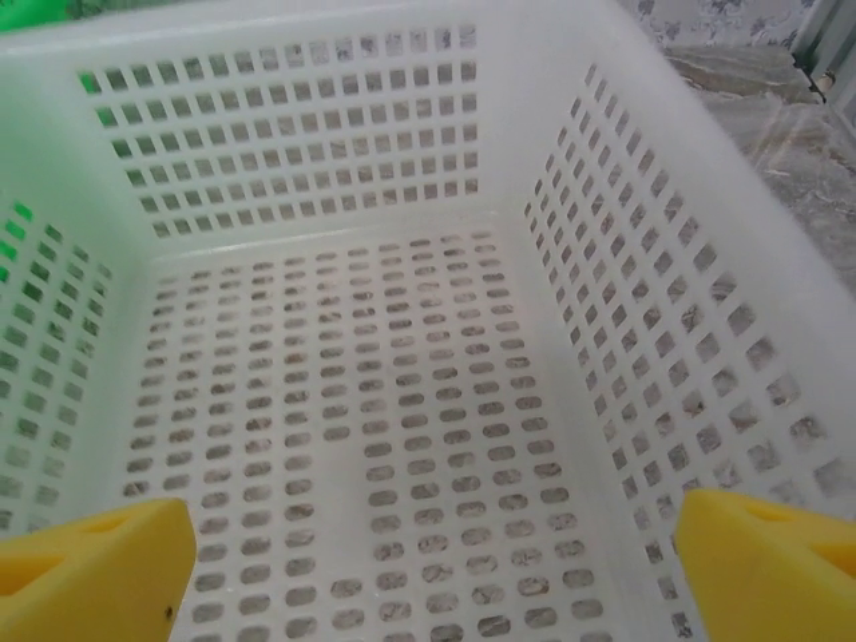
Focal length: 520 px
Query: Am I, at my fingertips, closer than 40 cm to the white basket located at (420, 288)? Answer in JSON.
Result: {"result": true}
